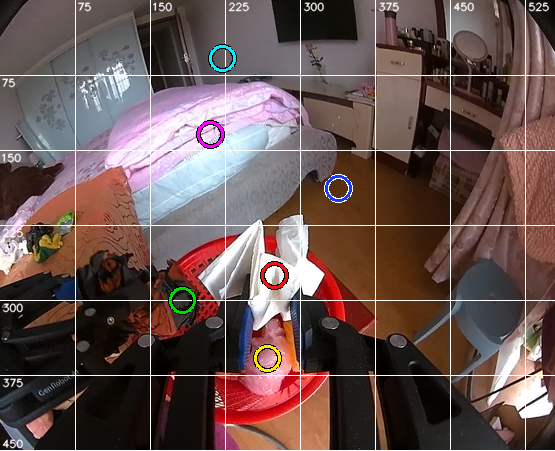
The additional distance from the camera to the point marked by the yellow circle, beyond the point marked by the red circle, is 16.7 cm.
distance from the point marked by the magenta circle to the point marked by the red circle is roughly 82.4 cm
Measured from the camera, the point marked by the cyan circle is 256.1 cm away.
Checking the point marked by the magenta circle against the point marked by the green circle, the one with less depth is the point marked by the green circle.
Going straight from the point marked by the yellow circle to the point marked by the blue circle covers 104.8 cm.
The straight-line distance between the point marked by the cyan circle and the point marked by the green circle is 359.9 cm.
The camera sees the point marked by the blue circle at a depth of 117.6 cm.
